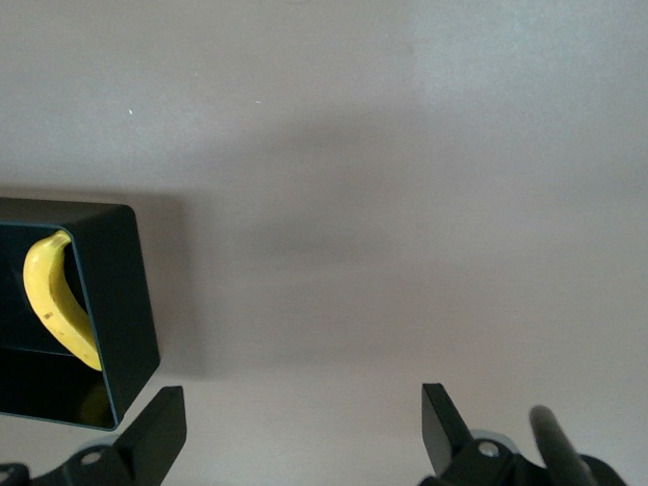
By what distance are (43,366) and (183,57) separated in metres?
0.416

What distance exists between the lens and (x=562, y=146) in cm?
34.4

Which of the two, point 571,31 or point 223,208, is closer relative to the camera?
point 571,31

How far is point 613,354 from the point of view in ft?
1.315

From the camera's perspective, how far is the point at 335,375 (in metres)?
0.476

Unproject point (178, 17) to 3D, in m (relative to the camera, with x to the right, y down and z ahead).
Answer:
(-0.134, -0.208, 0.370)

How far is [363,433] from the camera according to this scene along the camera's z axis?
1.635ft

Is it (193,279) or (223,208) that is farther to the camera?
(193,279)

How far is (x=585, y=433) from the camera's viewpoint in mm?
438

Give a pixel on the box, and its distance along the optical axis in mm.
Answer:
(125, 306), 433 mm

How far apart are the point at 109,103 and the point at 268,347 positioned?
0.315 m

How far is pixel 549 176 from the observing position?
1.164 feet

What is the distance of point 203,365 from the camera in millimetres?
511

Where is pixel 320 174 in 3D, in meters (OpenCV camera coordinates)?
(-0.003, -0.067, 0.396)

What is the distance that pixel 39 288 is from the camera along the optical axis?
448mm

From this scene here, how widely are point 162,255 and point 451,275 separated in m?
0.320

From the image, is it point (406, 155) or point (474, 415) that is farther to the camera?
point (474, 415)

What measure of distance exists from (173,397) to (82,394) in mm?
412

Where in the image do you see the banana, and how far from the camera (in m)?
(54, 306), 0.454 m
